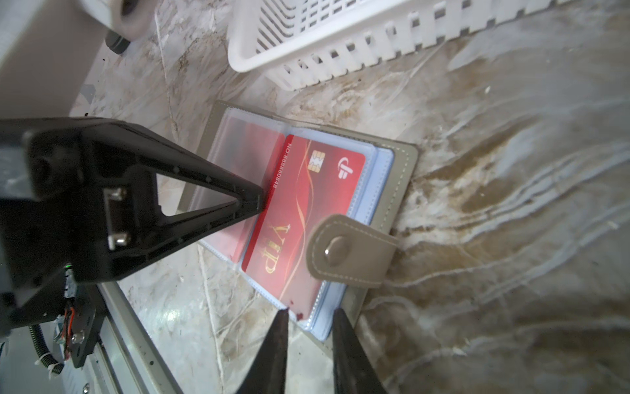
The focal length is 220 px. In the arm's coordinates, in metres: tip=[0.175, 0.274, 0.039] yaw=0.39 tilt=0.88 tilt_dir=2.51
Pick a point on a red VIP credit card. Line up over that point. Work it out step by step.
Red VIP credit card: pixel (306, 211)
Going straight down, the gripper lands at: (331, 313)
Offset right in the image ≈ -0.012 m
Offset up in the image ≈ 0.048 m
Image right, in the arm's axes = (cos(yaw), sin(yaw)) = (cos(0.39), sin(0.39)) = (0.925, 0.380)
Image up, in the arm's axes = (-sin(yaw), cos(yaw)) = (-0.380, 0.925)
Move = offset right × image right + offset up × image up = -0.012 × (0.925, 0.380) + 0.048 × (-0.380, 0.925) = (-0.029, 0.040) m
Goal = tip + move = (0.175, 0.274) + (-0.029, 0.040) = (0.146, 0.314) m
Distance to move = √((-0.029)² + 0.040²) = 0.049 m
Already lined up (within 0.02 m)? 0.049 ≥ 0.02, so no
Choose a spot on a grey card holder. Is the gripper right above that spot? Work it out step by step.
Grey card holder: pixel (392, 160)
Going straight down, the gripper lands at: (331, 313)
Offset right in the image ≈ 0.035 m
Offset up in the image ≈ 0.069 m
Image right, in the arm's axes = (cos(yaw), sin(yaw)) = (cos(0.39), sin(0.39)) = (0.925, 0.380)
Image up, in the arm's axes = (-sin(yaw), cos(yaw)) = (-0.380, 0.925)
Move = offset right × image right + offset up × image up = 0.035 × (0.925, 0.380) + 0.069 × (-0.380, 0.925) = (0.006, 0.077) m
Goal = tip + move = (0.175, 0.274) + (0.006, 0.077) = (0.181, 0.351) m
Distance to move = √(0.006² + 0.077²) = 0.077 m
Lined up (within 0.02 m)? 0.077 ≥ 0.02, so no
